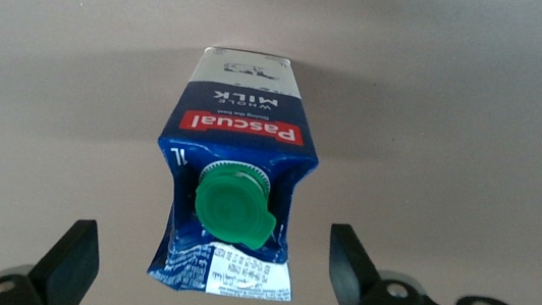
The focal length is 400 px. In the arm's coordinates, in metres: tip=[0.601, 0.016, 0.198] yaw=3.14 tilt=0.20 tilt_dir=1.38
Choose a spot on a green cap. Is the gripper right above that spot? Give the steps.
Green cap: pixel (234, 204)
Going straight down, the gripper lands at: (215, 239)
Error right in the image ≈ 0.009 m
Error up in the image ≈ 0.018 m
Image right, in the arm's axes = (cos(yaw), sin(yaw)) = (cos(3.14), sin(3.14)) = (-1.000, 0.002)
Image up, in the arm's axes = (-sin(yaw), cos(yaw)) = (-0.002, -1.000)
Move = error right · image right + error up · image up = 0.009 · (-1.000, 0.002) + 0.018 · (-0.002, -1.000) = (-0.009, -0.018) m
Target = tip + move = (0.601, 0.016) + (-0.009, -0.018) = (0.592, -0.002) m
Length of the move = √((-0.009)² + (-0.018)²) = 0.02012 m
Lined up (within 0.02 m)? 0.02012 ≥ 0.02, so no
